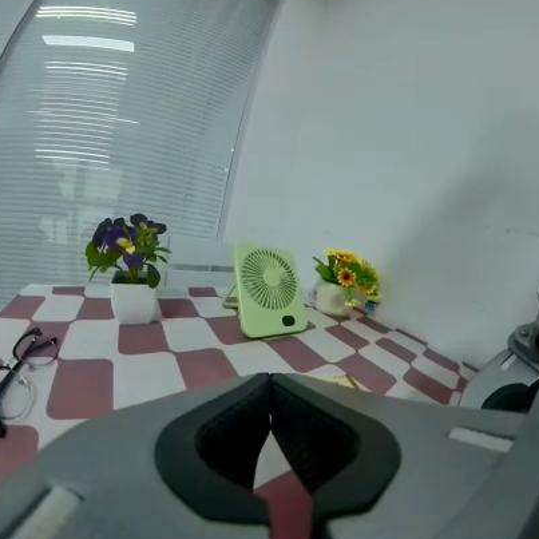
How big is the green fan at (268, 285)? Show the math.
Actual size ≈ 16.1 cm
Opposite edges: (263, 247), (275, 335)
Size in pixels = √((275 - 263)² + (335 - 247)²) = 89 px
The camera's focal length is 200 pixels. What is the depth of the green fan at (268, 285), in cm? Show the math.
Depth = focal length × actual size / size in pixels = 200 × 16.1 / 89 = 36.2 cm
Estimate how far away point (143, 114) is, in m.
0.550
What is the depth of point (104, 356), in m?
0.189
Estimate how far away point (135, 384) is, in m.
0.168
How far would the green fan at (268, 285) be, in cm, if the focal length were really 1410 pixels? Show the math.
Depth = focal length × actual size / size in pixels = 1410 × 16.1 / 89 = 255.1 cm
